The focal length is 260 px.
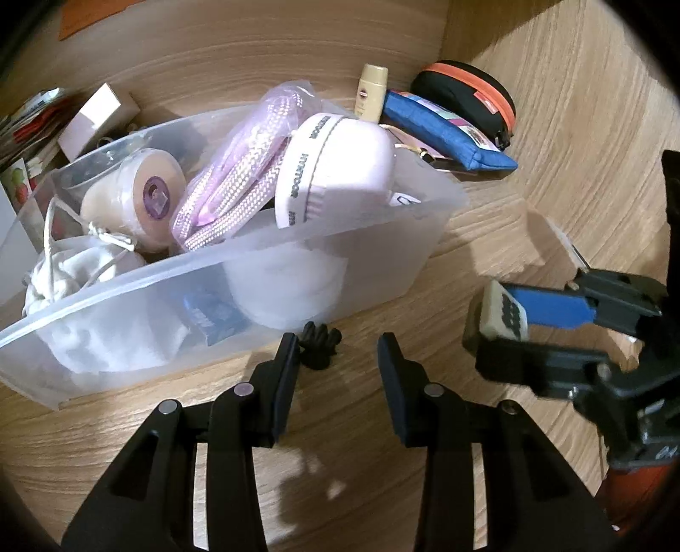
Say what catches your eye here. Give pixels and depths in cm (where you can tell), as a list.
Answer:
- white pouch (72,272)
- purple bagged cable (238,186)
- pink round case (340,161): 8.3 cm
- tape roll (140,195): 11.2 cm
- small black clip (318,345): 12.1 cm
- clear plastic bin (374,250)

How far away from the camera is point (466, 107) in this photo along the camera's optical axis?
0.241m

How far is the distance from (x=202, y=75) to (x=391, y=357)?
12.57 inches

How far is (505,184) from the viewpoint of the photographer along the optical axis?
298mm

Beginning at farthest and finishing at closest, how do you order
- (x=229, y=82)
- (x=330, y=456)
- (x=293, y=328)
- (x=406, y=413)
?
(x=229, y=82) > (x=293, y=328) > (x=330, y=456) > (x=406, y=413)

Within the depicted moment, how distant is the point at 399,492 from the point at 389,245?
11.2cm

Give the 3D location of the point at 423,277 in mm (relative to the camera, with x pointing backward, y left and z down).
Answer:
(-170, -56, 2)

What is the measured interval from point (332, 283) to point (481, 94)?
29.9 cm

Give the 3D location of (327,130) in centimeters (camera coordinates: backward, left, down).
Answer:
(-8.4, 0.5, -5.2)

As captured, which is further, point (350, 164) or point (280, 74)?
point (280, 74)

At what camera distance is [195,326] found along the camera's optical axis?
8.7 centimetres

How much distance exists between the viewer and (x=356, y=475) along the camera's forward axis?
0.091 meters

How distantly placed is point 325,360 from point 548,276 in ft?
0.720

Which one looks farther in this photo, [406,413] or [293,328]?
[293,328]

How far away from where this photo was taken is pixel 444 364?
13.1 centimetres

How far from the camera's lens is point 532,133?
233 millimetres

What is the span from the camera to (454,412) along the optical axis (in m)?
0.064

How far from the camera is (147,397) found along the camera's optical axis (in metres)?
0.096
